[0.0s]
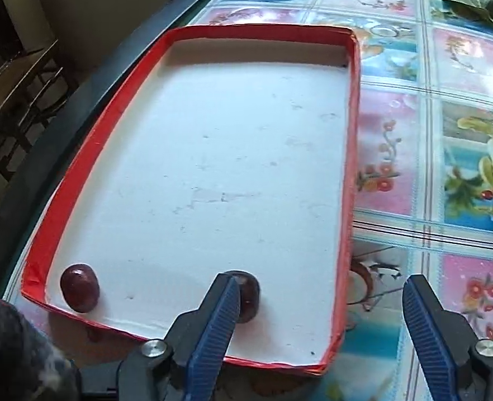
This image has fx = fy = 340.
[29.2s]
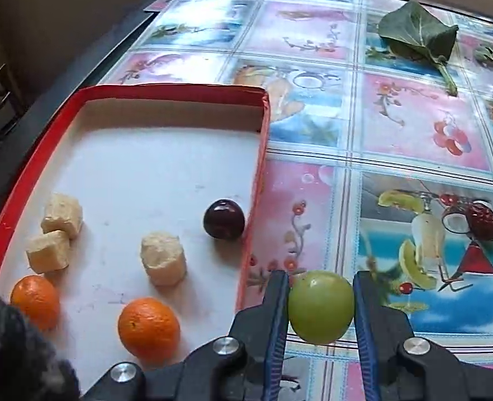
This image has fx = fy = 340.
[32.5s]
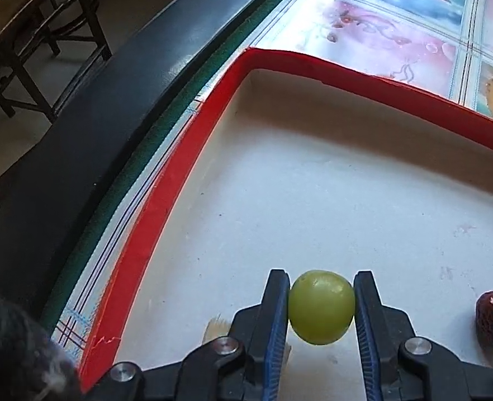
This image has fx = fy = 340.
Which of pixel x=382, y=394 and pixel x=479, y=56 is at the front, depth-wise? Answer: Pixel x=382, y=394 is nearer.
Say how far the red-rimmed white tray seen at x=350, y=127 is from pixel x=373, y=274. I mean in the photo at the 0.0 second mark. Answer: They're about 0.107m apart.
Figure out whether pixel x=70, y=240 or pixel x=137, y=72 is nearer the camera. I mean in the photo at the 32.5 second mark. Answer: Pixel x=70, y=240 is closer to the camera.
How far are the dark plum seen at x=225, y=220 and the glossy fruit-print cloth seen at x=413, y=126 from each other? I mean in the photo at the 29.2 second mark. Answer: Approximately 0.202m.
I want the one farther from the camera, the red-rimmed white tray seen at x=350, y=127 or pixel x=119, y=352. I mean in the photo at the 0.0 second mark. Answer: It's the red-rimmed white tray seen at x=350, y=127.
